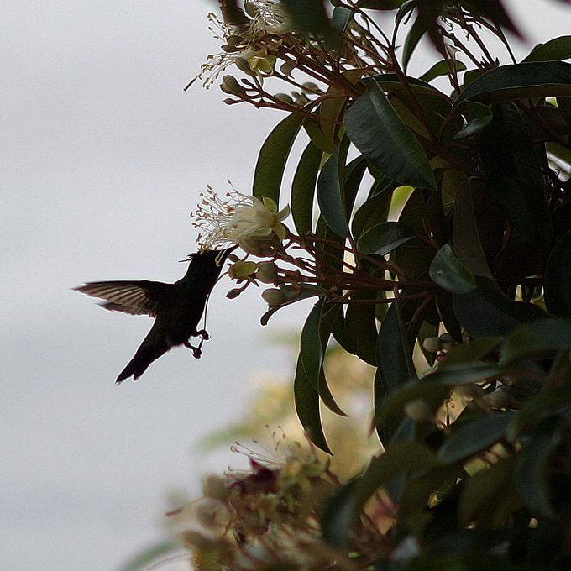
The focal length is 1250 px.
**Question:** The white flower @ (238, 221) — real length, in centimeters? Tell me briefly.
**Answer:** 4.3 centimeters, roughly.

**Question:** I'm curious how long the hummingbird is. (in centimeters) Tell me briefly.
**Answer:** Looks like 9.5 centimeters.

